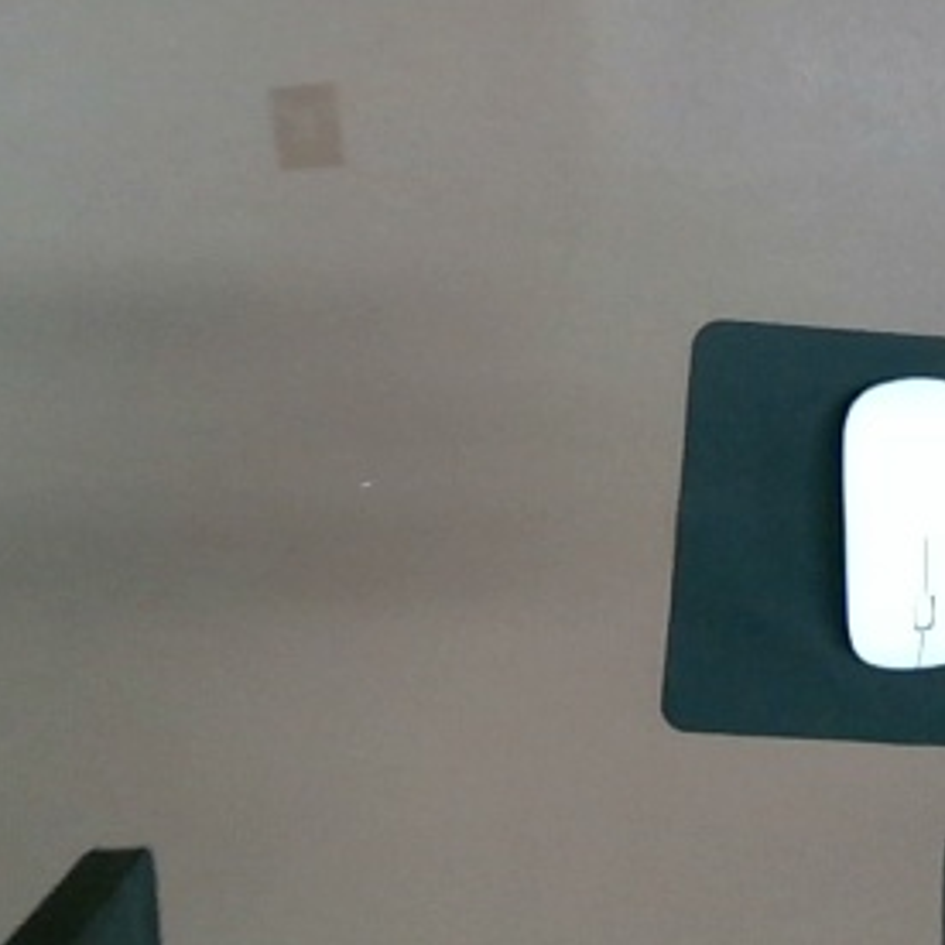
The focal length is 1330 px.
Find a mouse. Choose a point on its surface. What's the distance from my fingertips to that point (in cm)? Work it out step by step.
Where the fingertips would meet: at (557, 865), depth: about 16.4 cm
Mouse: at (922, 470), depth: about 49.6 cm
Forward = object depth - fingertip depth = 49.6 - 16.4 = 33.2 cm
Right of the fingertips: about 11.5 cm
Down from the fingertips: about -2.2 cm
Total distance = sqrt(forward^2 + right^2 + down^2) = sqrt(33.2^2 + 11.5^2 + (-2.2)^2) = 35.2 cm
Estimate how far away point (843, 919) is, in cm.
54.2
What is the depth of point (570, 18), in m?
0.475
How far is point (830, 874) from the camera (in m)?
0.538
